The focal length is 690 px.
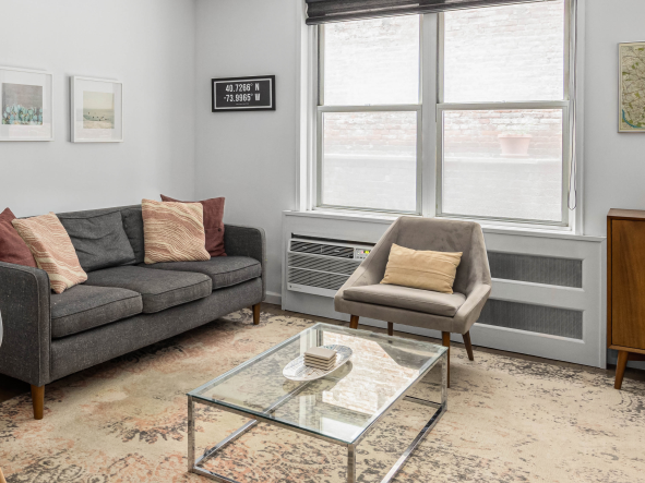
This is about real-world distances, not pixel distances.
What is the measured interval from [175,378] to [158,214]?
132cm

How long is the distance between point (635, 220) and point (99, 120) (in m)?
3.21

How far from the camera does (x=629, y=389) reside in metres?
4.33

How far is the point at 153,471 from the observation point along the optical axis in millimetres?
2723

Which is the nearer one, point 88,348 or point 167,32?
point 88,348

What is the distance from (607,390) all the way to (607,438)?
2.37 ft

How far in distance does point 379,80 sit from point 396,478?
123 inches

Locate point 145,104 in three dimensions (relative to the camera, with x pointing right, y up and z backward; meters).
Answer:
(-1.38, 1.07, -5.16)

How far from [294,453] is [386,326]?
217 centimetres

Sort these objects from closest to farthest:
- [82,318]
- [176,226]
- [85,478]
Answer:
[85,478] < [82,318] < [176,226]

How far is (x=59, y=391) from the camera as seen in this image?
343 centimetres

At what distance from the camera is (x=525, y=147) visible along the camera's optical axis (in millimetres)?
4964

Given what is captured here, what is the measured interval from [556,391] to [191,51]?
11.8ft

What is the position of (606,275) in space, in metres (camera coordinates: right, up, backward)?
(1.45, -0.15, -4.43)

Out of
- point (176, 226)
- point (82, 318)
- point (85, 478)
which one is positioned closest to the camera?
point (85, 478)

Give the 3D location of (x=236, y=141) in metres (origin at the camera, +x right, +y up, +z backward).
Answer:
(-0.73, 0.82, -5.61)

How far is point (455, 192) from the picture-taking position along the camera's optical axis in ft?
16.9

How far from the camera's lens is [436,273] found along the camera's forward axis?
436 centimetres

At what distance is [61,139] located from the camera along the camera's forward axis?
4.33 m

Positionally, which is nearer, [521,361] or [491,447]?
[491,447]

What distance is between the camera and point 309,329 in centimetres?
367

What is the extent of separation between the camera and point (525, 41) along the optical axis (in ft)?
16.0

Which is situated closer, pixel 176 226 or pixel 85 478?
pixel 85 478
